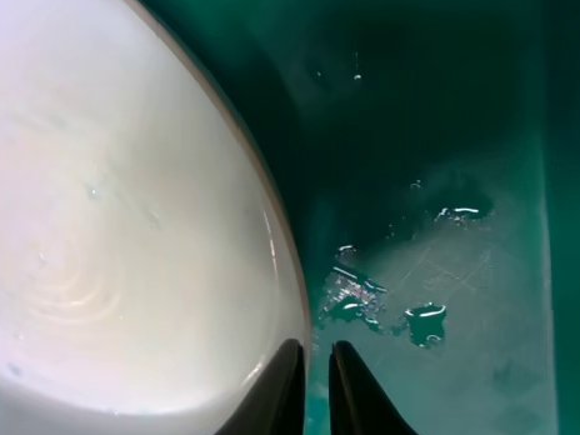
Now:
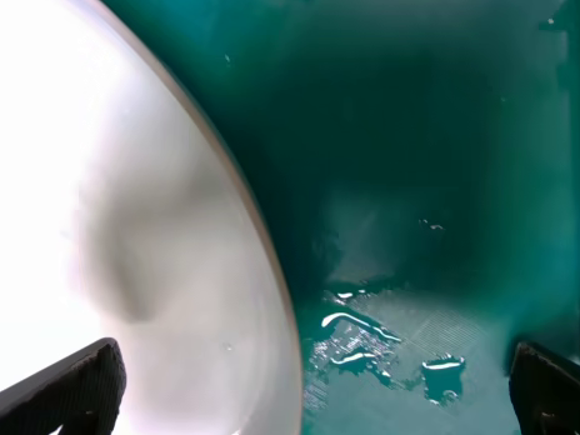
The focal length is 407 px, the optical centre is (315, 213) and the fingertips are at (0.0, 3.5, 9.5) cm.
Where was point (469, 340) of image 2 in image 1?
[448, 289]
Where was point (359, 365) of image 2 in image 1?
[350, 313]
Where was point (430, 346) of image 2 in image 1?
[413, 296]
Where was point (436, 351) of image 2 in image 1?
[419, 300]
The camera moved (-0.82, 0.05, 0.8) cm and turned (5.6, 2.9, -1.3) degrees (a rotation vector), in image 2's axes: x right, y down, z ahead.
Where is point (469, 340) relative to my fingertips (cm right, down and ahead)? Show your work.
Match in image 1: (448, 289)
Lens distortion: small
With the camera's turn undone = (448, 289) rotated by (-5.6, -2.9, 1.3) degrees = (426, 332)
Shift in x = 426 - 469 = -43 px
Pixels from centre = 426 - 315 = 111 px
Depth = (focal length * move right - pixels from centre * move ahead) / shift = (407 * (-0.82) - 111 * 0.8) / (-43) = (-333.74 - 88.8) / (-43) = -422.54 / (-43) = 9.8 cm
Right of the camera = (x - centre x) * depth / focal length = (469 - 315) * 9.8 / 407 = 3.7 cm
Down from the camera = (y - centre y) * depth / focal length = (340 - 213) * 9.8 / 407 = 3.1 cm
From the fingertips = (right, down, depth) - fingertips = (3.7, 3.1, 9.8) - (0.0, 3.5, 9.5) = (3.7, -0.4, 0.3) cm
Is that point where the fingertips would close? maybe
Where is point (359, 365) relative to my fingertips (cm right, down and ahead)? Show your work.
Match in image 1: (350, 313)
Lens distortion: small
With the camera's turn undone = (350, 313) rotated by (-5.6, -2.9, 1.3) degrees = (327, 357)
Shift in x = 327 - 359 = -32 px
Pixels from centre = 327 - 315 = 12 px
Depth = (focal length * move right - pixels from centre * move ahead) / shift = (407 * (-0.82) - 12 * 0.8) / (-32) = (-333.74 - 9.6) / (-32) = -343.34 / (-32) = 10.7 cm
Right of the camera = (x - centre x) * depth / focal length = (359 - 315) * 10.7 / 407 = 1.2 cm
Down from the camera = (y - centre y) * depth / focal length = (365 - 213) * 10.7 / 407 = 4.0 cm
From the fingertips = (right, down, depth) - fingertips = (1.2, 4.0, 10.7) - (0.0, 3.5, 9.5) = (1.2, 0.5, 1.2) cm
Is that point where the fingertips would close? maybe
